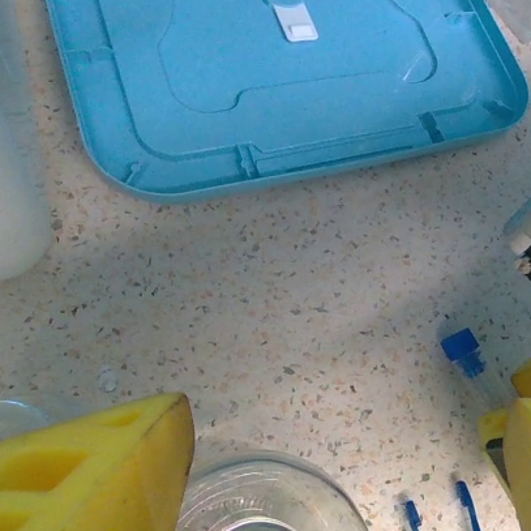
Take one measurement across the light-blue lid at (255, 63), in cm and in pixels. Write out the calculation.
True span ≈ 24.9 cm
Endpoints: (64, 63), (517, 63)
Span in pixels = 517 - 64 = 453 px
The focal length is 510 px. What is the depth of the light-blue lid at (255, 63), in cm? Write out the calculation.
Distance from the camera = focal length * true span / span in pixels = 510 * 24.9 / 453 = 28.0 cm
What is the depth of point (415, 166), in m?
0.278
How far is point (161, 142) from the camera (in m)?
0.238
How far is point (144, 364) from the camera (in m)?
0.205
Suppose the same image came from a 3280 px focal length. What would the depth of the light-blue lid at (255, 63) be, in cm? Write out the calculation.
Distance from the camera = focal length * true span / span in pixels = 3280 * 24.9 / 453 = 180.3 cm
